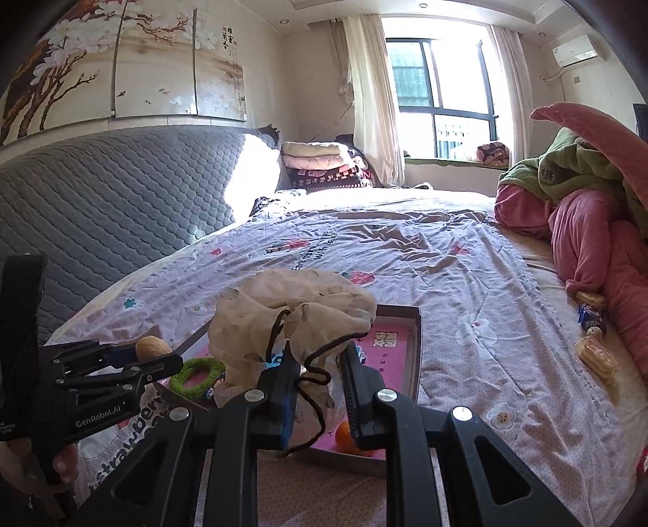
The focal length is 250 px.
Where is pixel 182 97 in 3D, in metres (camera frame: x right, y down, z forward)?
(-0.811, -1.083, 0.968)

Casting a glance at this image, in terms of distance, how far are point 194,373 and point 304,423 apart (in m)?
0.246

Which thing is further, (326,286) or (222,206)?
(222,206)

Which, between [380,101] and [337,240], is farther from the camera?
[380,101]

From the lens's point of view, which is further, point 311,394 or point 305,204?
point 305,204

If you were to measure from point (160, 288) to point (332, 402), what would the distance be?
0.609 metres

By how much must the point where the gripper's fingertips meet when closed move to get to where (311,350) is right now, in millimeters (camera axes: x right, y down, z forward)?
(-5, -11, -35)

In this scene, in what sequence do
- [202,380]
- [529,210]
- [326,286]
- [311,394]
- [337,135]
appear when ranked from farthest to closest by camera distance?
1. [337,135]
2. [529,210]
3. [202,380]
4. [326,286]
5. [311,394]

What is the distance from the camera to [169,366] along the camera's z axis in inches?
6.40

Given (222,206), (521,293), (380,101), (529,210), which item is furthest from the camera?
(380,101)

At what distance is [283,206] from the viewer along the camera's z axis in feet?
3.731

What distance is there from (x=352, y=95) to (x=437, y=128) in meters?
1.334

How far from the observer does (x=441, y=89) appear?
231.1 centimetres

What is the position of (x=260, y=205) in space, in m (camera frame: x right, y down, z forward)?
(-0.358, -0.456, 1.375)

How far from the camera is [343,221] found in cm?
84.7

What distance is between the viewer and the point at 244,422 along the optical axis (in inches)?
2.49

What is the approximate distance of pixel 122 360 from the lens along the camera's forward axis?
15.6 cm

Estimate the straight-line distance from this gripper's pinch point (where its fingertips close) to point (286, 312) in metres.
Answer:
0.037

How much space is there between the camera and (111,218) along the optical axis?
59.5 cm

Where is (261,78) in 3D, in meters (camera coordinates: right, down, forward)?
(-0.558, -1.913, 1.688)

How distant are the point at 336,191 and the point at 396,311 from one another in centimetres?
139.0

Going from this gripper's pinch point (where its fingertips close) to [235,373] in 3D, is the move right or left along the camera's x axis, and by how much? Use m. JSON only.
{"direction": "left", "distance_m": 0.045}

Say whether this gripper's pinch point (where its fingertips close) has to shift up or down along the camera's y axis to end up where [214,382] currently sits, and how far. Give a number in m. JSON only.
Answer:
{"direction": "down", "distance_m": 0.075}

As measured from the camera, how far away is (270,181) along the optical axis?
157.9 cm

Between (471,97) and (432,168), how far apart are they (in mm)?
1523

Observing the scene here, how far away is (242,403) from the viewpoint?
0.072m

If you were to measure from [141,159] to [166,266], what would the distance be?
1.573ft
